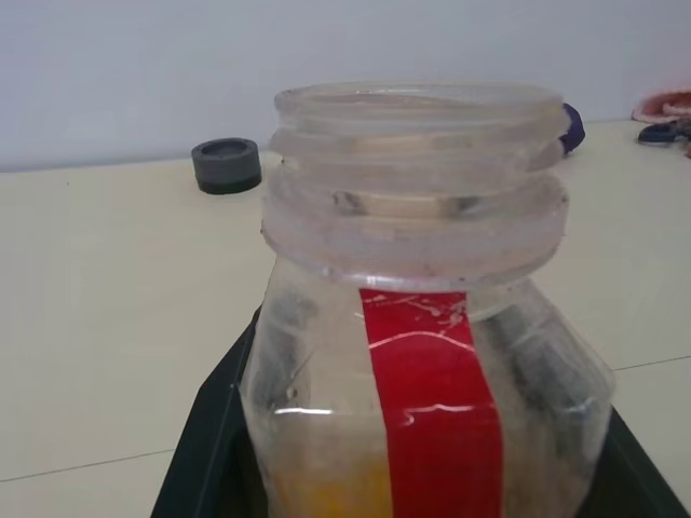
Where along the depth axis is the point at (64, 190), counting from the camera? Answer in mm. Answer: 438 mm
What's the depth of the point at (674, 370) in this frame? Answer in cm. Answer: 21.6 cm
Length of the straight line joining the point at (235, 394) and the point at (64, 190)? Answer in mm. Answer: 469 mm
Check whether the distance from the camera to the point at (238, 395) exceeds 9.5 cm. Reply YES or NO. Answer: NO
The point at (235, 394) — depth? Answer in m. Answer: 0.069 m
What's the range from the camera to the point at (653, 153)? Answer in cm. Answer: 47.7 cm
